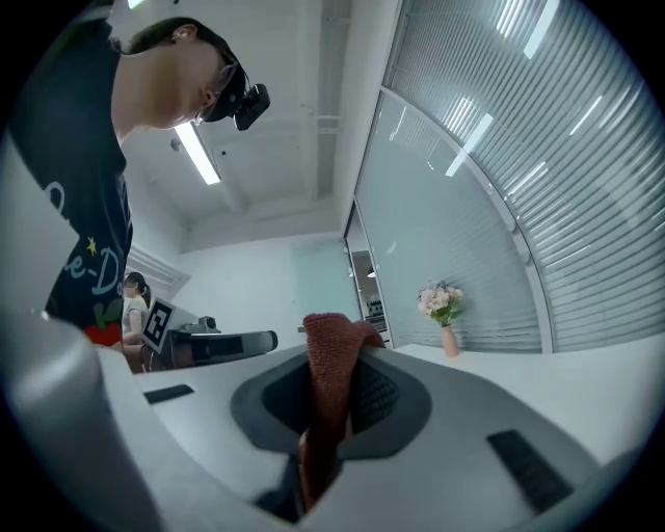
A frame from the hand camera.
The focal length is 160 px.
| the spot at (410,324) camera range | 0.96 metres |
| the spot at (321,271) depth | 2.37 metres |
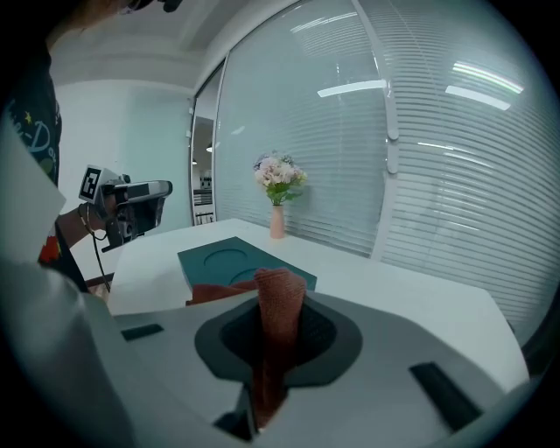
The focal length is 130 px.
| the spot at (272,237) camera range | 0.53 metres |
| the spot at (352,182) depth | 0.39 metres |
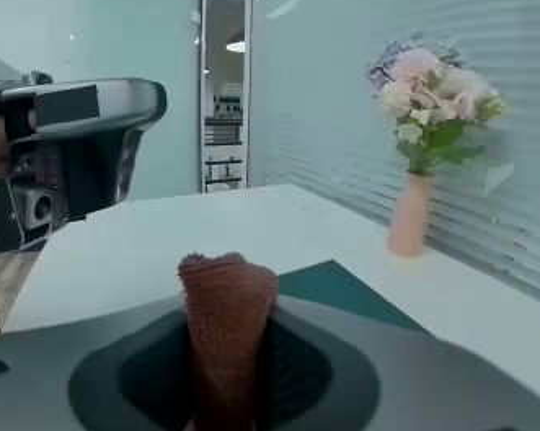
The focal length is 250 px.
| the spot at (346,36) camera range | 0.48 metres |
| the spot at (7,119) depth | 0.09 metres |
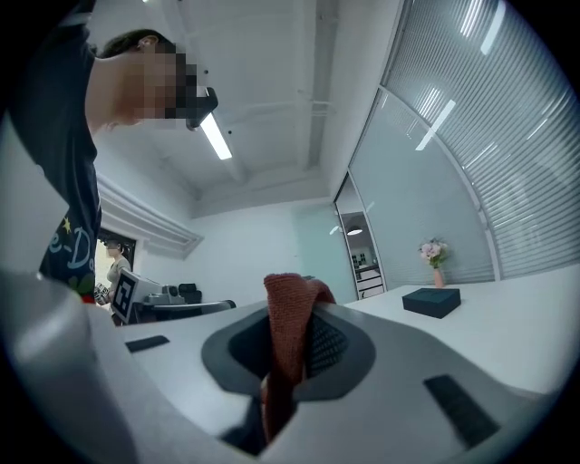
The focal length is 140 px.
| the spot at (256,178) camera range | 2.94 metres |
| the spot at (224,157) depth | 1.77 metres |
